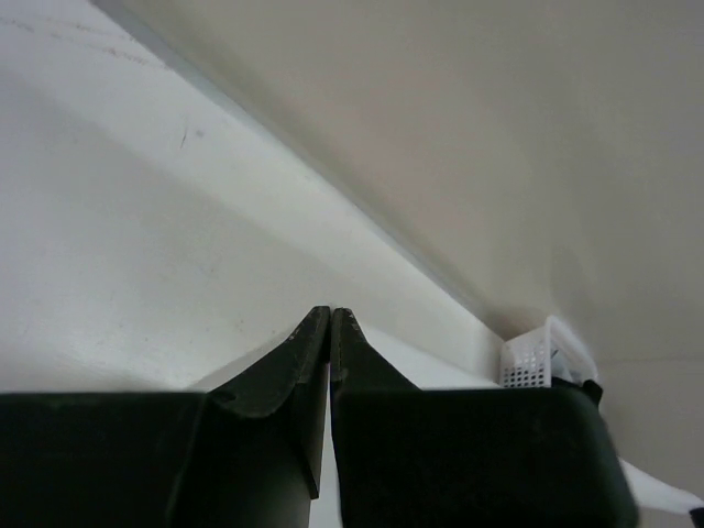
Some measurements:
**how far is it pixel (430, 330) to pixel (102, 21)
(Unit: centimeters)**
I get 54.7 cm.

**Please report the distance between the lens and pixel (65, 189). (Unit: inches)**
13.5 in.

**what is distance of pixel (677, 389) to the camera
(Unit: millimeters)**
Its depth is about 756 mm.

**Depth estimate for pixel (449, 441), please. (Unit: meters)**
0.031 m from the camera.

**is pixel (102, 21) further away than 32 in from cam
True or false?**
False

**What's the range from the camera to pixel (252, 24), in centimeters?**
It's roughly 40.2 cm from the lens.

